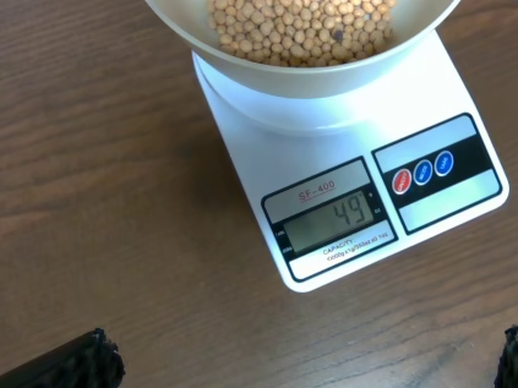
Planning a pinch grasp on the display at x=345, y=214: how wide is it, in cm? ~1.9 centimetres
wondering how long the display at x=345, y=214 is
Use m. ~0.051 metres
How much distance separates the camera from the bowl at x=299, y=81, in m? ~0.173 metres
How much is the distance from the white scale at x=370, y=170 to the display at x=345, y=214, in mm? ~31 millimetres
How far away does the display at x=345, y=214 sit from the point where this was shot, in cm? ~24.1 centimetres
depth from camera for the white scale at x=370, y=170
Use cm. ~24.3 centimetres
